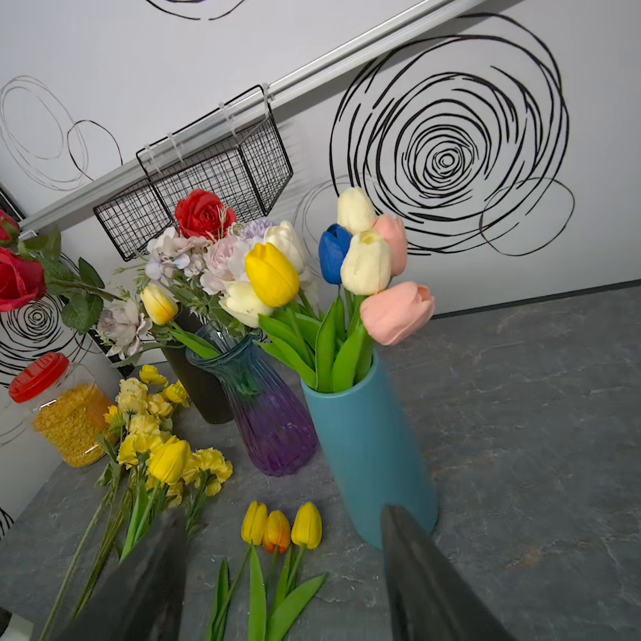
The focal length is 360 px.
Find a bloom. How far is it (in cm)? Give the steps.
Location: (367, 261)
Opposite edges: (343, 262), (390, 262)
Size in the image = 390 − 343 = 47 px
True size ≈ 3.1 cm
Distance = focal length × true size ÷ size in the image = 360 × 3.1 ÷ 47 = 23.7 cm
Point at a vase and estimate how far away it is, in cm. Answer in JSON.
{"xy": [367, 437], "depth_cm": 30.8}
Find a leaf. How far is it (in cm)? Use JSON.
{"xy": [285, 612], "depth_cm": 37.3}
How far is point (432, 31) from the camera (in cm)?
46.1
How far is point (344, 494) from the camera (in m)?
0.38
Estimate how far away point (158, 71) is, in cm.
57.7
